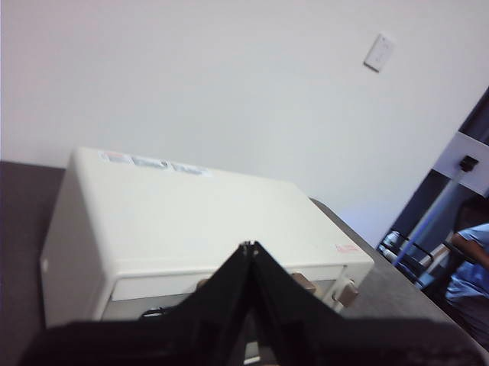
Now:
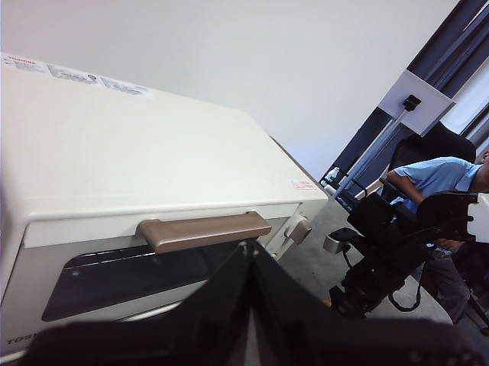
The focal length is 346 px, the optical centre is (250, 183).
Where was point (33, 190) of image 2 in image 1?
[121, 254]
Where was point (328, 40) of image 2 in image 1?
[371, 112]
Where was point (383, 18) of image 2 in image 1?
[424, 87]
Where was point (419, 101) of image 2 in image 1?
[476, 162]
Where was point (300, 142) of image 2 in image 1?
[352, 207]
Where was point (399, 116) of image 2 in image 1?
[456, 177]
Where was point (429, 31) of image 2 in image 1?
[474, 94]
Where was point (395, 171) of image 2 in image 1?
[460, 234]
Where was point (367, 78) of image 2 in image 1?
[415, 143]
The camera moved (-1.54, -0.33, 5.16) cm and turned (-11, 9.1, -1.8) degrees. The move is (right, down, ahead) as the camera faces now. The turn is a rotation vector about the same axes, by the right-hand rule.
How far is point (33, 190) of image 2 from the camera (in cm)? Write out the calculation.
Match in image 1: (121, 254)
Lens distortion: small
With the camera's turn undone = (121, 254) rotated by (11, -9.1, 1.8) degrees = (56, 184)
Shift in x = 56 - 33 = 23 px
Pixels from centre = 56 - 250 = -194 px
Depth = (focal length · move right - pixels from centre · move ahead) / shift = (346 · (-1.54) - (-194) · 5.16) / 23 = (-532.84 - (-1001.04)) / 23 = 468.2 / 23 = 20.4 cm
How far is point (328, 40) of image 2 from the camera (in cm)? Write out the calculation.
Match in image 1: (371, 112)
Lens distortion: small
With the camera's turn undone = (371, 112) rotated by (11, -9.1, 1.8) degrees = (320, 47)
Shift in x = 320 - 328 = -8 px, too small to triangulate
Estimated depth ≈ 101.4 cm
